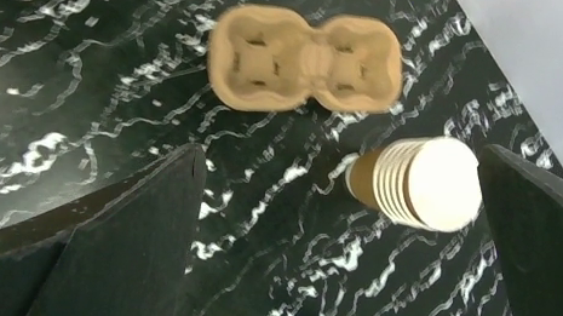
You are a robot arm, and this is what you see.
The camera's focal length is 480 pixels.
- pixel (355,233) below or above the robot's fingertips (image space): below
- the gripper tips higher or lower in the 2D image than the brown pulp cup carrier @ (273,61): lower
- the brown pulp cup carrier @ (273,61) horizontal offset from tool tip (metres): left: 0.078
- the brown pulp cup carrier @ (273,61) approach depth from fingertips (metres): 0.284
